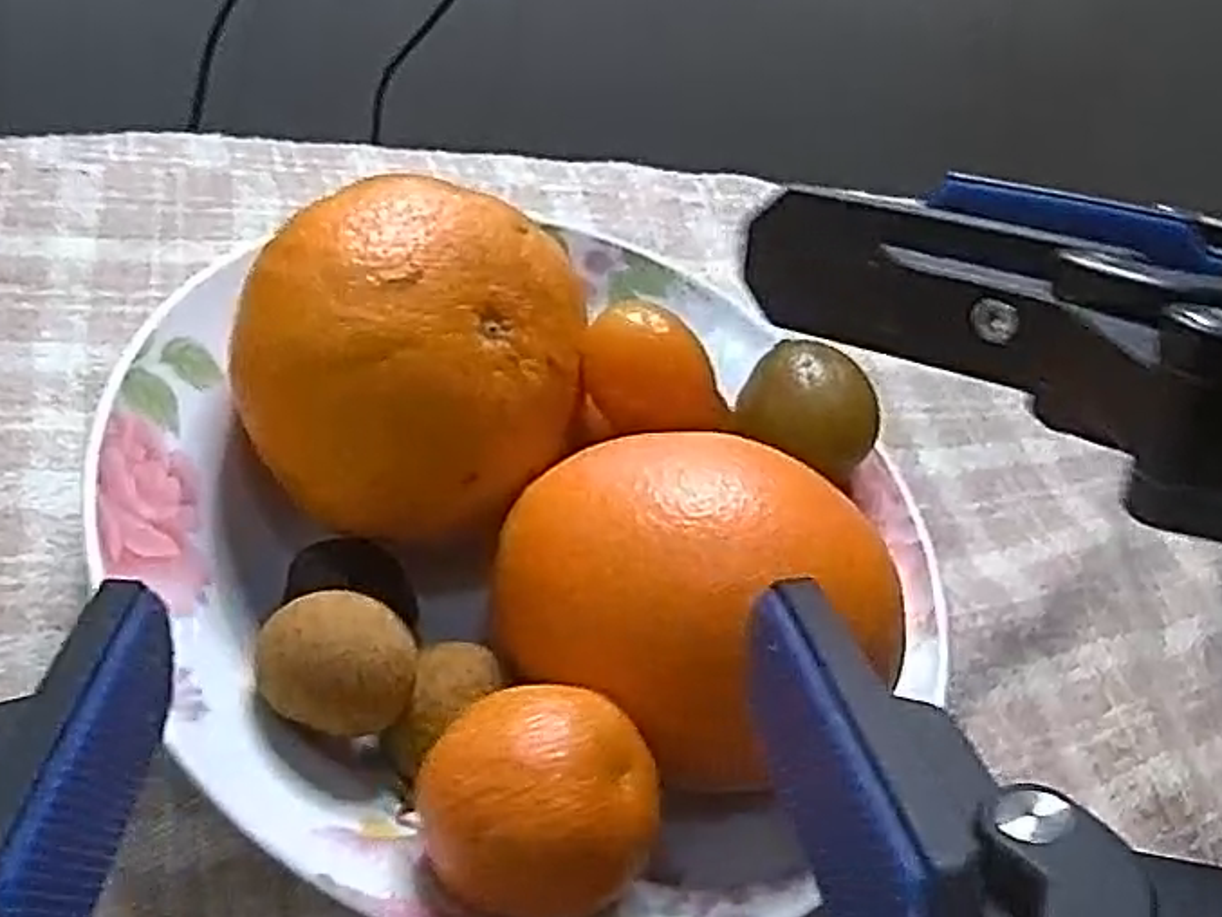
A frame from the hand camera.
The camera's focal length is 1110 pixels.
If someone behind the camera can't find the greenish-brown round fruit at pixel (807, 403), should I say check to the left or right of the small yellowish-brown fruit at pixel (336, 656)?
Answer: Right.
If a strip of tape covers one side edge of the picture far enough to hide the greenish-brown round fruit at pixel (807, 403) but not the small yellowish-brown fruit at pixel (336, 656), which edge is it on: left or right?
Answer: Right.
